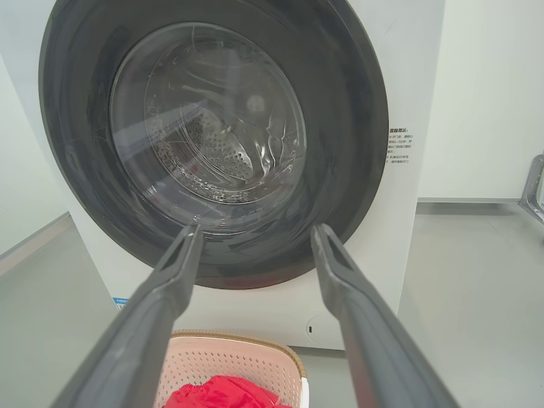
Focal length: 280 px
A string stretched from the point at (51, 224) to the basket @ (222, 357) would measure 1080 mm.
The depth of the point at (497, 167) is 958 mm.
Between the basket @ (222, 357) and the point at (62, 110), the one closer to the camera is the point at (62, 110).
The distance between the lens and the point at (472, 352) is 571 mm.
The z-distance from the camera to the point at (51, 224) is 1146 mm.
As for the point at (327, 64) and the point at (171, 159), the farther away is the point at (171, 159).
